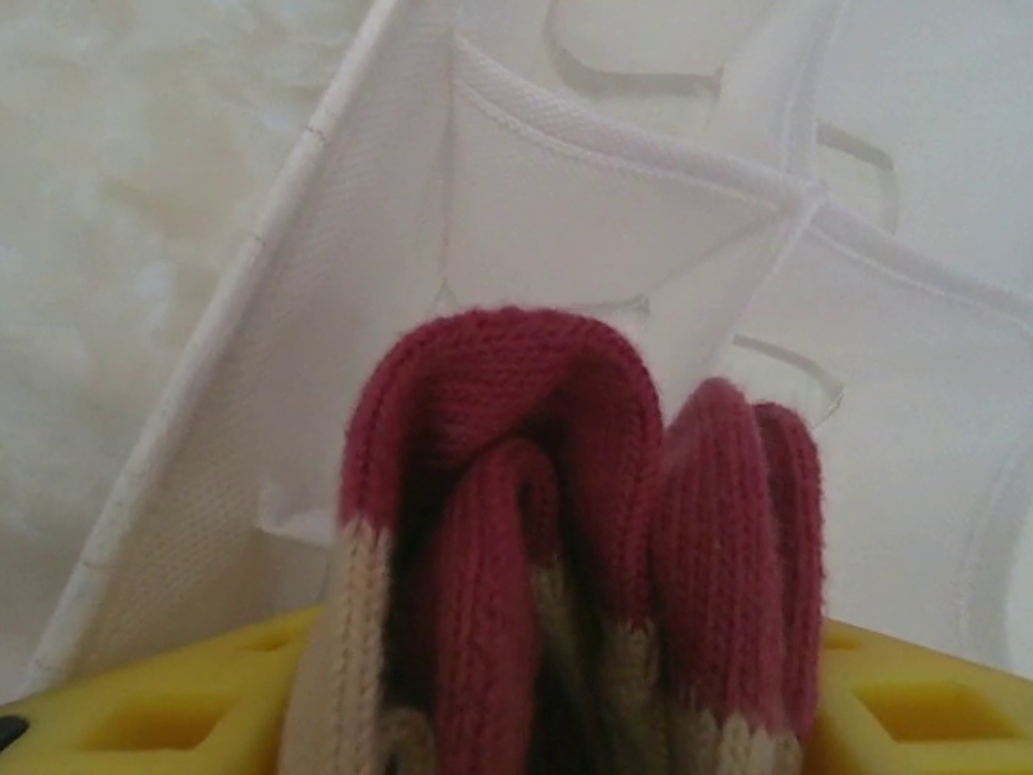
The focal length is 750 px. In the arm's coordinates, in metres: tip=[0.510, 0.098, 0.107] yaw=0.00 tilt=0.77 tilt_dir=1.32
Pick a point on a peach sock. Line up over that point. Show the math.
Peach sock: at (522, 447)
Spot straight below the gripper: (545, 640)
Gap right in the image ≈ -0.008 m
Gap up in the image ≈ 0.020 m
Image right, in the arm's axes = (cos(yaw), sin(yaw)) = (cos(0.00), sin(0.00)) = (1.000, 0.000)
Image up, in the arm's axes = (-sin(yaw), cos(yaw)) = (0.000, 1.000)
Move = gap right × image right + gap up × image up = -0.008 × (1.000, 0.000) + 0.020 × (0.000, 1.000) = (-0.008, 0.020) m
Goal = tip + move = (0.510, 0.098) + (-0.008, 0.020) = (0.502, 0.118) m
Length of the move = √((-0.008)² + 0.020²) = 0.022 m
Lined up before moving (within 0.02 m)? 0.022 ≥ 0.02, so no
